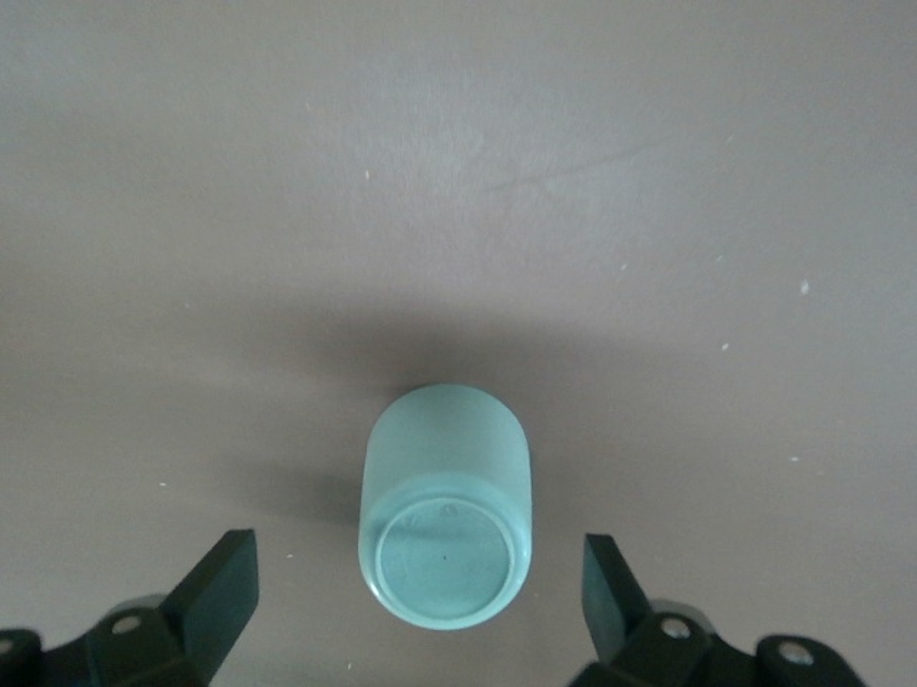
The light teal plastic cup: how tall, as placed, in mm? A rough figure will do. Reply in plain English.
I'd say 85 mm.
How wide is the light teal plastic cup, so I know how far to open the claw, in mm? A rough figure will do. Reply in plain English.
Around 57 mm across.
